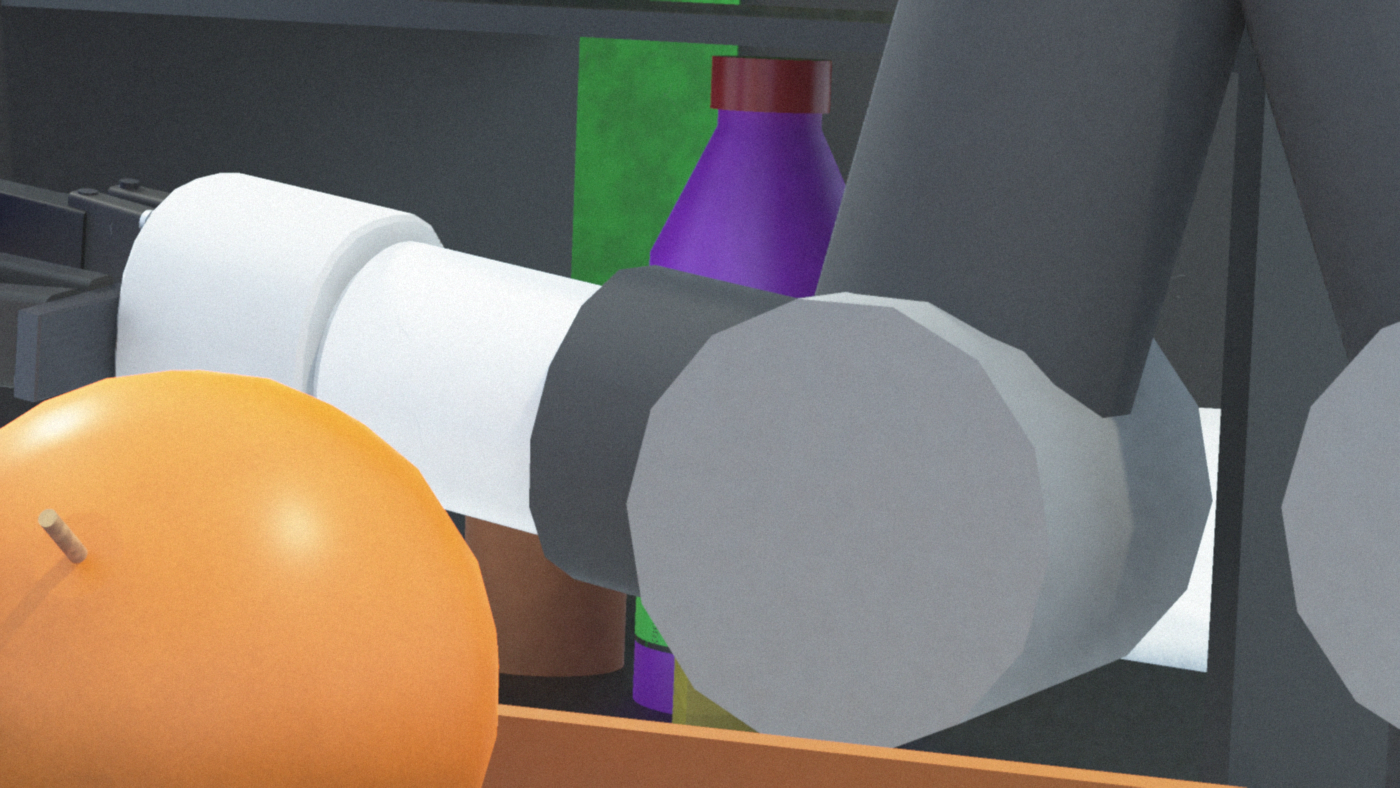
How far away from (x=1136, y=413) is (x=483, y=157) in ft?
1.490

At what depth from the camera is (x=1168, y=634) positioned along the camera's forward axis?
119.7cm

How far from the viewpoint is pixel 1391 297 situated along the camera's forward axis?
0.715m

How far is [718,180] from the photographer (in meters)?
0.996

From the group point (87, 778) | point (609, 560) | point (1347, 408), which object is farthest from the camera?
point (609, 560)

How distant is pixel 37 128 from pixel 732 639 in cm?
37.1

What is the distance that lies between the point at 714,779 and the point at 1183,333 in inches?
49.25

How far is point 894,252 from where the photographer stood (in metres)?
0.740

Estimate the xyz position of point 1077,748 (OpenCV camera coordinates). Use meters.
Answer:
(0.091, 0.086, 0.980)

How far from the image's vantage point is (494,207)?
1.193 m

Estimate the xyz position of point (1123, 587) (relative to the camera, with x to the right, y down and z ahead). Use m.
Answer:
(0.079, 0.036, 0.757)

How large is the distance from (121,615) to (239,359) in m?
0.311

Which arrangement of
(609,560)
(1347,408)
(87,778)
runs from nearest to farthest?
(87,778), (1347,408), (609,560)

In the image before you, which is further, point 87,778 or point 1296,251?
point 1296,251

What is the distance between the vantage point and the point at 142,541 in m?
0.506

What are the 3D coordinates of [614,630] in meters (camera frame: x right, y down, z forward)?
(-0.022, 0.062, 1.059)

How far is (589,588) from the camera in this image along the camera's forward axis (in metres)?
1.050

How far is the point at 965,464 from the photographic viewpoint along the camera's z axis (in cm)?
71.7

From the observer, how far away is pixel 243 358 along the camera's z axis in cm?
81.0

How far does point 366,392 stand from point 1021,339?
14.1 cm

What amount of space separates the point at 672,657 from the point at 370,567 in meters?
0.493

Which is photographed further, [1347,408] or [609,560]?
[609,560]
